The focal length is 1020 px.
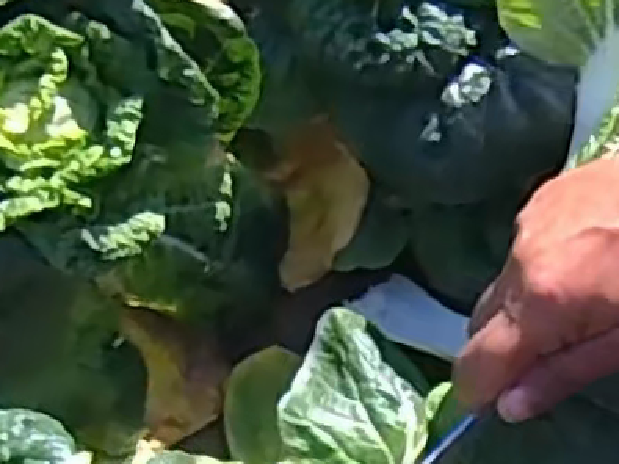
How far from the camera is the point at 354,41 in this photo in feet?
1.430

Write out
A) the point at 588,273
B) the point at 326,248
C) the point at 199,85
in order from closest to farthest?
the point at 588,273
the point at 199,85
the point at 326,248

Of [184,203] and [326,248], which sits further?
[326,248]

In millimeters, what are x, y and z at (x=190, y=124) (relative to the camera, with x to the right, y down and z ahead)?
(-49, -44, 420)

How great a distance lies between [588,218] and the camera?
368 millimetres

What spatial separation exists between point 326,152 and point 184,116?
4.10 inches

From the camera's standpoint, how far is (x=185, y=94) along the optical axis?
40.7 centimetres

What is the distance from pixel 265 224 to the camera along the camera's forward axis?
47.4cm

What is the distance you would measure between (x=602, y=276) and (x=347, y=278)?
0.177 meters

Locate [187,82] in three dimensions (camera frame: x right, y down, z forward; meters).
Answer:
(-0.048, -0.059, 0.402)

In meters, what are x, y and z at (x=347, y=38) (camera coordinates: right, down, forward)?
(0.015, -0.081, 0.437)

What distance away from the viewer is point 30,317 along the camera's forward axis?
444 millimetres

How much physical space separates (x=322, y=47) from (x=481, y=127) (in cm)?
7.9

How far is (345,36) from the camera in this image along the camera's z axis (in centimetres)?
43.7

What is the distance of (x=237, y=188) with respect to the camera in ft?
1.508

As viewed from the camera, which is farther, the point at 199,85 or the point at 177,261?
the point at 177,261

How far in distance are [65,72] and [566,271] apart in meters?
0.203

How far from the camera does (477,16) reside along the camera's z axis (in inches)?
17.18

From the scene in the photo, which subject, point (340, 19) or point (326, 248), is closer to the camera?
point (340, 19)

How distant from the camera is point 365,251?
50.6 centimetres

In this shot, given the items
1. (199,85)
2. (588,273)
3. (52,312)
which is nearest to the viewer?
(588,273)

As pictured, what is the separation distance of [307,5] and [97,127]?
10.5 cm

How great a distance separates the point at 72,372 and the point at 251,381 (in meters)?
0.091
